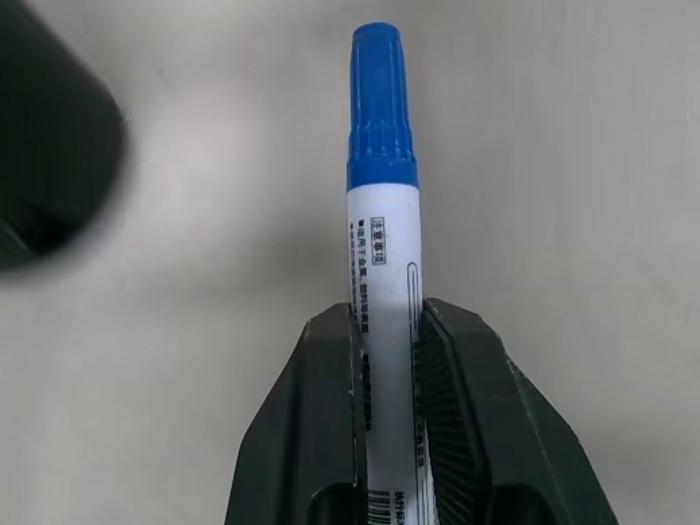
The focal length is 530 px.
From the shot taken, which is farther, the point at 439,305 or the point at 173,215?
the point at 173,215

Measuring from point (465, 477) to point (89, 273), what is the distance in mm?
108

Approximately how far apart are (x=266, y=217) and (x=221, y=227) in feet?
0.038

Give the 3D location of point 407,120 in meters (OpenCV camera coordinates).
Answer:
(0.011, -0.027, 0.103)

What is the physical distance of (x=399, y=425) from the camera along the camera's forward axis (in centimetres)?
8.9

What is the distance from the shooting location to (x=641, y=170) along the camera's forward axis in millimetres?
120

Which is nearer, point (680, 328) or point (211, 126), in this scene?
point (680, 328)

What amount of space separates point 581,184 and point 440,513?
0.080 m

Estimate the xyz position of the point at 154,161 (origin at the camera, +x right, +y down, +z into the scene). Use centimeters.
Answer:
(-5.1, -2.6, 13.8)

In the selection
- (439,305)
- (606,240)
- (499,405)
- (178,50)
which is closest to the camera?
(499,405)

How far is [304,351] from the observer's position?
0.077 metres

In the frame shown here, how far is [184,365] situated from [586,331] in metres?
0.089

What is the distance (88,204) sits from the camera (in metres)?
0.137

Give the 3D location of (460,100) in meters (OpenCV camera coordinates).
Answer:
(0.026, -0.039, 0.127)

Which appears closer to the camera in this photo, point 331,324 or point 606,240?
point 331,324

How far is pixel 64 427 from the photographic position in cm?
12.2

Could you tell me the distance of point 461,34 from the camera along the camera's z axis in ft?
0.433

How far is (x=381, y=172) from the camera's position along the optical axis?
98 millimetres

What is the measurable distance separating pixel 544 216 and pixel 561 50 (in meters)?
0.043

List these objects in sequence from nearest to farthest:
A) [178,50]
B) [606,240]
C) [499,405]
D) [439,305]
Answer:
[499,405] → [439,305] → [606,240] → [178,50]

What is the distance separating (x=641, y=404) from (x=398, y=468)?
0.055 m

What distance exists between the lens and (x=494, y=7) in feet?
0.436

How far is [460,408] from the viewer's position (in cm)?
6.6
